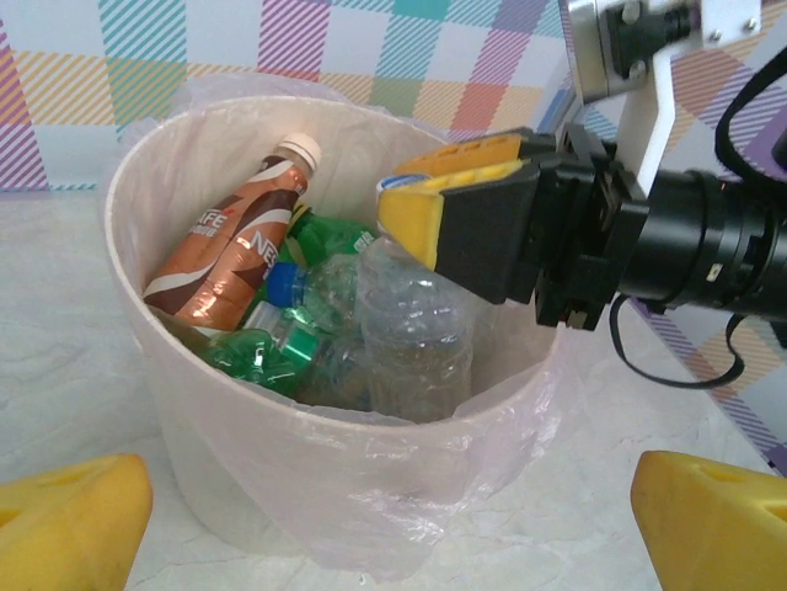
> distance gripper fingertips→the brown bottle at <234, 253> in cm? Round it.
About 24 centimetres straight-line.
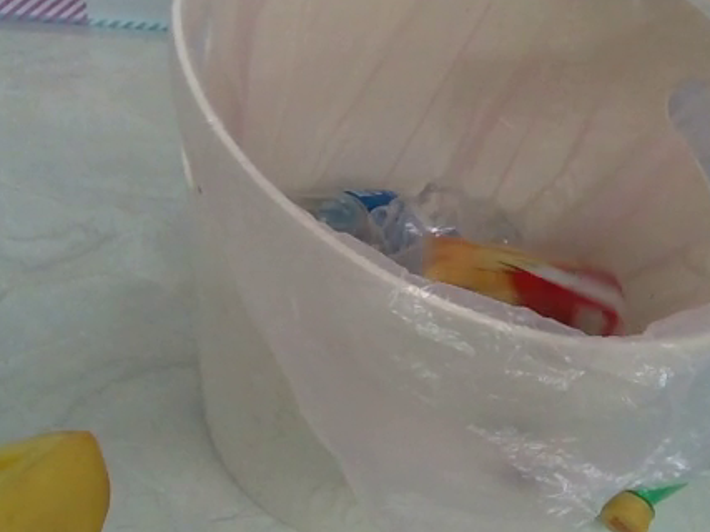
> distance gripper fingertips→the orange label at <519, 286> in cm? Round it.
About 20 centimetres straight-line.
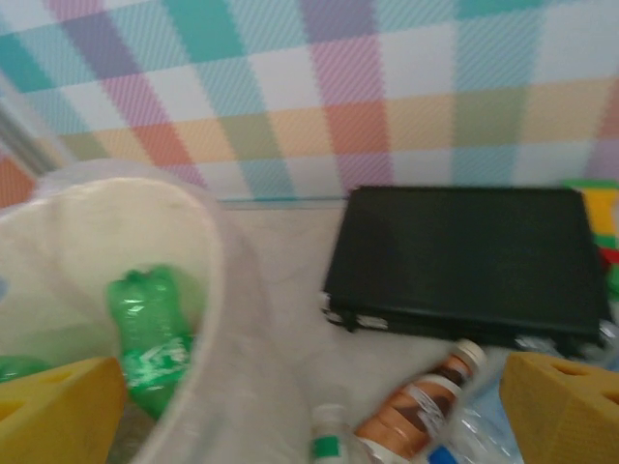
> distance gripper fingertips→the brown bottle at <421, 411> in cm? Round it.
About 31 centimetres straight-line.
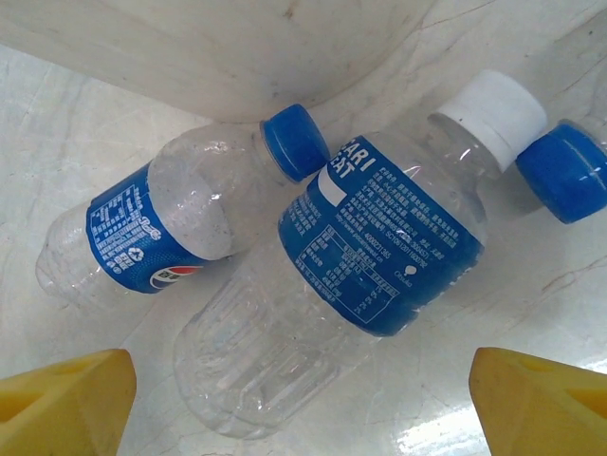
> distance gripper fingertips→the white-capped bottle in cm? Round it.
About 4 centimetres straight-line.
